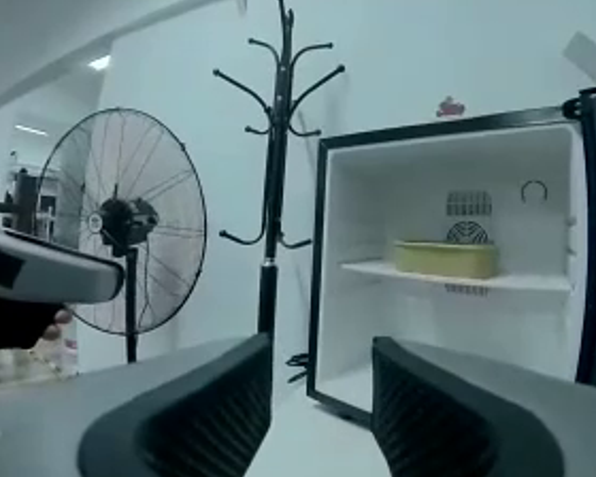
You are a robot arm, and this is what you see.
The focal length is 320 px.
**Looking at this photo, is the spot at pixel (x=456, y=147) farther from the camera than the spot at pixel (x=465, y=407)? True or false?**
true

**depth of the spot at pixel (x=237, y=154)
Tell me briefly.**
Maybe 1193 mm.

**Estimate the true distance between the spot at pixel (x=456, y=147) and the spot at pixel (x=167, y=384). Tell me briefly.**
Around 470 mm.

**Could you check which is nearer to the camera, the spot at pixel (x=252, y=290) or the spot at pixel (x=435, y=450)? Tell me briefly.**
Pretty sure it's the spot at pixel (x=435, y=450).

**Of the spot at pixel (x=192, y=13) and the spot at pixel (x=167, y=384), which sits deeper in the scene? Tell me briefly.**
The spot at pixel (x=192, y=13) is further away.

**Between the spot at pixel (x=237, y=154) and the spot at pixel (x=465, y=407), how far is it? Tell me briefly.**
Around 1218 mm, point to point.

